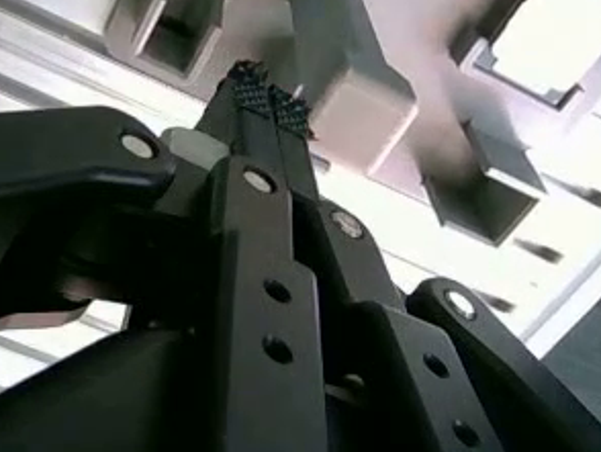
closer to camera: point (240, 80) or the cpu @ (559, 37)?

point (240, 80)

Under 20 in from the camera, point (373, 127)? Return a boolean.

true

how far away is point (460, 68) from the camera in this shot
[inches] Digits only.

14.4

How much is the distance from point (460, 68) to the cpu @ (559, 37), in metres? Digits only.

0.042

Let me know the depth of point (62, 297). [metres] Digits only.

0.109

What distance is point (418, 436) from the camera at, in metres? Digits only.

0.086

